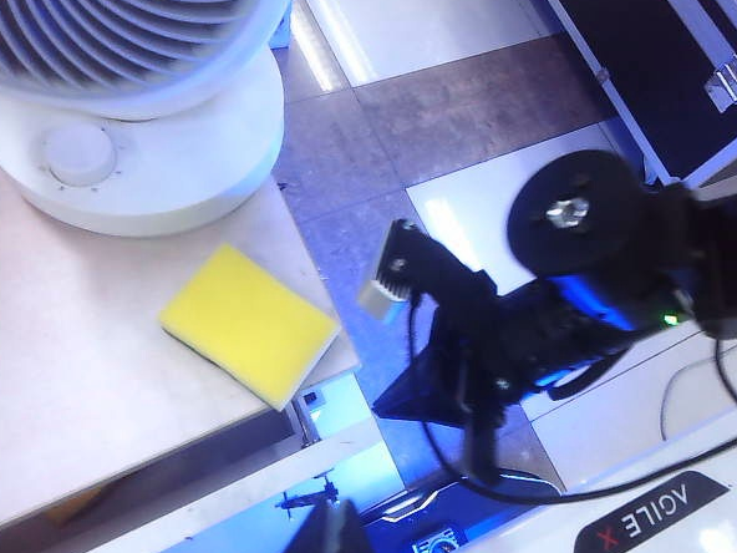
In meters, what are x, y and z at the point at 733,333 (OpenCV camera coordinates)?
(0.163, 0.025, 0.248)

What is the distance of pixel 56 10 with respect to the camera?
0.243 meters

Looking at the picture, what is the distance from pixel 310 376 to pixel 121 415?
123mm

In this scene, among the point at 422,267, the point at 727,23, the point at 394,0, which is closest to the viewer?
the point at 422,267

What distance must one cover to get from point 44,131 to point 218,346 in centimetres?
18.2

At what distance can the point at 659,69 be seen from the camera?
1.310m

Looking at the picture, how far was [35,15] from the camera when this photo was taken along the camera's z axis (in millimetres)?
241

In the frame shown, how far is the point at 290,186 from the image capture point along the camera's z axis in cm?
130.6

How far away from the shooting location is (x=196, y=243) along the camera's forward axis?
42.2 cm

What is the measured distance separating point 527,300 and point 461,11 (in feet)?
4.968

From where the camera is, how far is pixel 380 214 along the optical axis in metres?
1.321

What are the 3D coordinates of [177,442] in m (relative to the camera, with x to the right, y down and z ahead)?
(-0.123, 0.107, 0.369)

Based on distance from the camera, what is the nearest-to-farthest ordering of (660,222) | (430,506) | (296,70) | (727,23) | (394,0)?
1. (660,222)
2. (430,506)
3. (727,23)
4. (296,70)
5. (394,0)

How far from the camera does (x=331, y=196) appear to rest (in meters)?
1.315

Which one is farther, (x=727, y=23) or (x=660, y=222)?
(x=727, y=23)

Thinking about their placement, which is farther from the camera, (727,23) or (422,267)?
(727,23)

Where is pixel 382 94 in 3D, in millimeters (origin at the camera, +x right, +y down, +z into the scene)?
(37, -466, 1451)

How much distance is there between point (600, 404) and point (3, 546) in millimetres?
1170

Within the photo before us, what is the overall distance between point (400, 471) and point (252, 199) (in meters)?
0.808

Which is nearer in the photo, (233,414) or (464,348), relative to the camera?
(464,348)

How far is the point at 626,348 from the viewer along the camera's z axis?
0.959 ft

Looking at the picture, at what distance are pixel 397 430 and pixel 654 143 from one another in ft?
3.125

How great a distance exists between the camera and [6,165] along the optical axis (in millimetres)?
371
